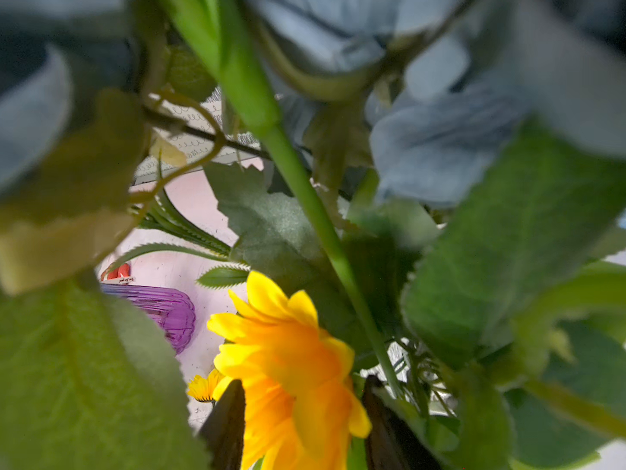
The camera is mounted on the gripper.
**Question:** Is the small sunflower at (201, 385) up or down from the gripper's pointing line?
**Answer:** down

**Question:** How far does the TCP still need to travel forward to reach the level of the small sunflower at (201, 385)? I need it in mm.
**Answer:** 200

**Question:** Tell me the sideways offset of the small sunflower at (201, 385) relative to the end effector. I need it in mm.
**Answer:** 136 to the left

